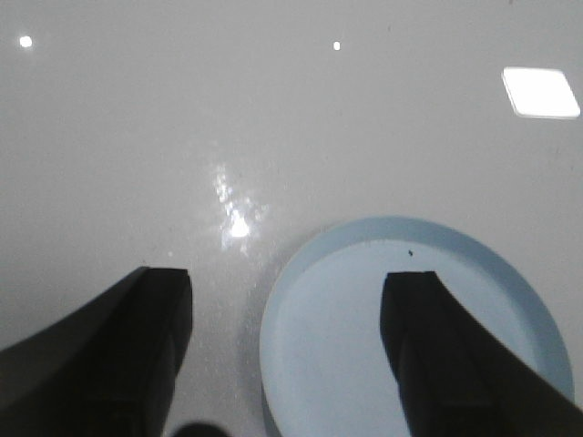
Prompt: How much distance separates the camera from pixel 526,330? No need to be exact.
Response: Its depth is about 302mm.

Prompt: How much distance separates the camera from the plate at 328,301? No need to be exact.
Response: Its depth is about 303mm.

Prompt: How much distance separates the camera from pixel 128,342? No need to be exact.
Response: Its depth is about 85mm.

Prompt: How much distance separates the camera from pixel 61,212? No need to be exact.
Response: Its depth is about 330mm.

